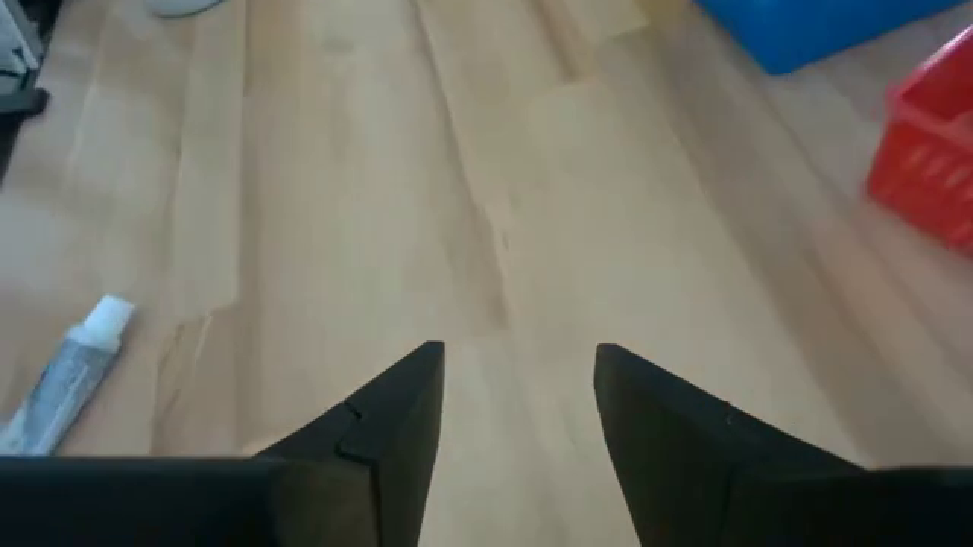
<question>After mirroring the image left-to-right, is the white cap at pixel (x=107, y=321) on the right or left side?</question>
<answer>right</answer>
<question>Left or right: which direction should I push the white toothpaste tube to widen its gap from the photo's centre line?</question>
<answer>left</answer>
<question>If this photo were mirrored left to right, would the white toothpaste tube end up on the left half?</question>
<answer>no</answer>
